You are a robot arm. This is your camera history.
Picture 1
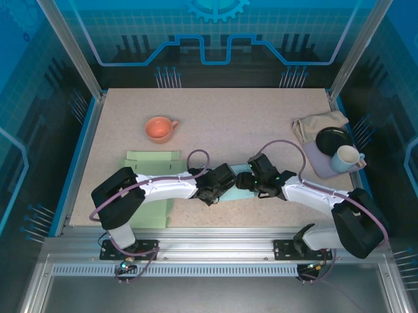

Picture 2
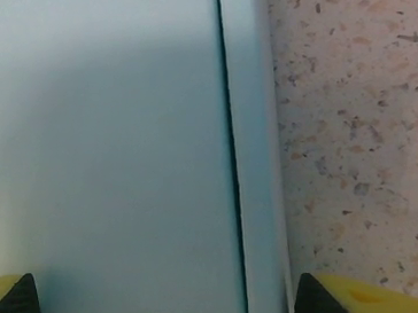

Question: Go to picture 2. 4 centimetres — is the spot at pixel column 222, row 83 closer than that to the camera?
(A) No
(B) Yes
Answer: A

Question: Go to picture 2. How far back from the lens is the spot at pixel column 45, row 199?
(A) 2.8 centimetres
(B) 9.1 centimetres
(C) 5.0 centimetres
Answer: B

